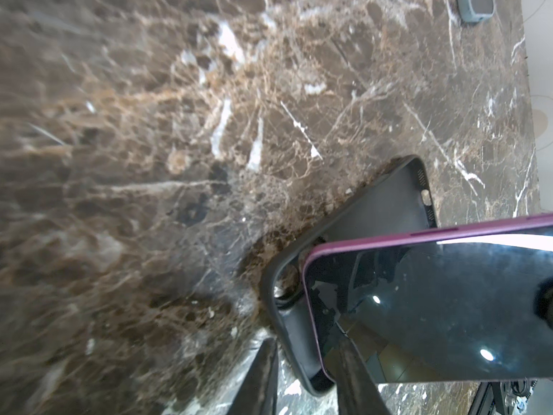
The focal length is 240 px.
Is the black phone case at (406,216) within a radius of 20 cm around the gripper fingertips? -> Yes.
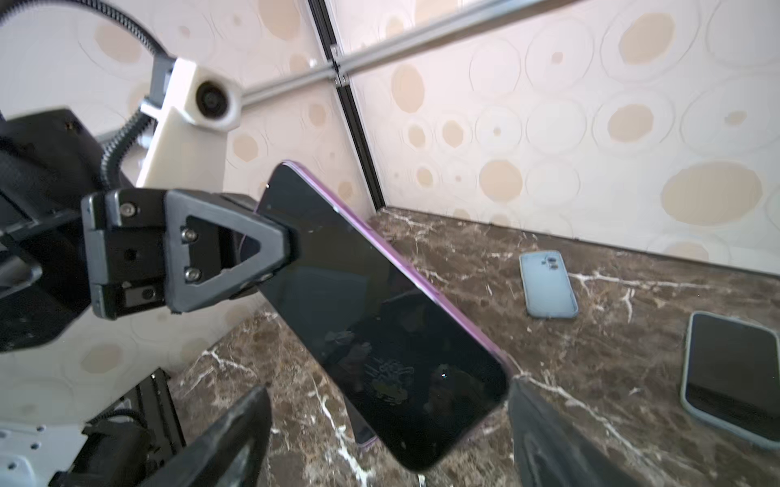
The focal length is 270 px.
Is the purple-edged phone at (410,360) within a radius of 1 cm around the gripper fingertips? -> No.
